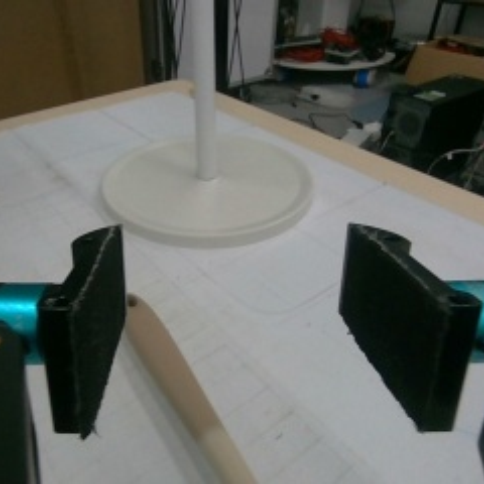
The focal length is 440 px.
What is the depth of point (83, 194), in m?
0.439
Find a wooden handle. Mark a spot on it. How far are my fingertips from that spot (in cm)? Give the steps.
Where the fingertips would meet: at (223, 266), depth ≈ 11.2 cm
Wooden handle: at (158, 351), depth ≈ 25.3 cm
Ahead = object depth − fingertip depth = 25.3 − 11.2 = 14.1 cm
Right of the fingertips ≈ -2.7 cm
Down from the fingertips ≈ 5.7 cm
Straight-line distance = √(ahead² + right² + down²) = √(14.1² + (-2.7)² + 5.7²) = 15.4 cm
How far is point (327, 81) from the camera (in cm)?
278.8
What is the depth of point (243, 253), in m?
0.356
